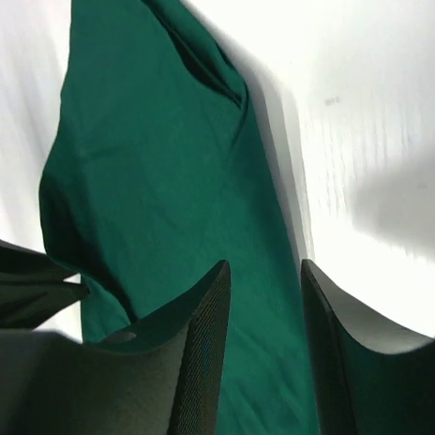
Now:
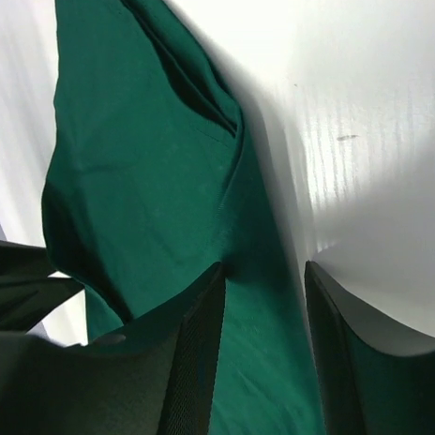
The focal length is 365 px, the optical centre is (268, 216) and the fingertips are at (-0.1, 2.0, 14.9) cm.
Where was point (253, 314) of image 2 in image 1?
[254, 261]
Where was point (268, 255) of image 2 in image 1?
[266, 213]
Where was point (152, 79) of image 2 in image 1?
[163, 64]
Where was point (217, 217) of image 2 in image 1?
[220, 183]
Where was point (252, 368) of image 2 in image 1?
[250, 322]
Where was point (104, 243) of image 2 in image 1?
[103, 225]
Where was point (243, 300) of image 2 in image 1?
[245, 248]
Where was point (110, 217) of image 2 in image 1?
[113, 201]
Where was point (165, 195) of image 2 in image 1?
[171, 171]
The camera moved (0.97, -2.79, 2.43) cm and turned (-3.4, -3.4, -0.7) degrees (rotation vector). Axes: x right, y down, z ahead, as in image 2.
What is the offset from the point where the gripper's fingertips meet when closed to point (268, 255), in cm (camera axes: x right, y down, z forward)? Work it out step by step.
Same point in image 1: (266, 213)
Lens distortion: small
Corrected for the turn = (266, 213) rotated by (3.4, 3.4, 0.7) degrees = (288, 191)
Parallax in y = 191 - 255 = -64 px
Pixels from centre = 191 - 216 = -25 px
Depth = (focal length * move down - pixels from centre * move ahead) / parallax = (365 * (-2.79) - (-25) * 2.43) / (-64) = (-1018.35 - (-60.75)) / (-64) = -957.6 / (-64) = 15.0 cm
Right of the camera = (x - centre x) * depth / focal length = (268 - 268) * 15.0 / 365 = 0.0 cm
Down from the camera = (y - centre y) * depth / focal length = (255 - 216) * 15.0 / 365 = 1.6 cm
Offset = (right, down, depth) - fingertips = (0.0, 1.6, 15.0) - (-0.1, 2.0, 14.9) = (0.1, -0.4, 0.1) cm
Between the fingers? yes
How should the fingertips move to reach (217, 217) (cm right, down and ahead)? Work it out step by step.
Same point in image 1: (220, 183)
Lens distortion: small
Corrected for the turn = (220, 183) rotated by (3.4, 3.4, 0.7) degrees = (242, 161)
Parallax in y = 161 - 217 = -56 px
Pixels from centre = 161 - 216 = -55 px
Depth = (focal length * move down - pixels from centre * move ahead) / parallax = (365 * (-2.79) - (-55) * 2.43) / (-56) = (-1018.35 - (-133.65)) / (-56) = -884.7 / (-56) = 15.8 cm
Right of the camera = (x - centre x) * depth / focal length = (217 - 268) * 15.8 / 365 = -2.2 cm
Down from the camera = (y - centre y) * depth / focal length = (217 - 216) * 15.8 / 365 = 0.0 cm
Offset = (right, down, depth) - fingertips = (-2.2, 0.0, 15.8) - (-0.1, 2.0, 14.9) = (-2.1, -2.0, 0.9) cm
Between the fingers? no
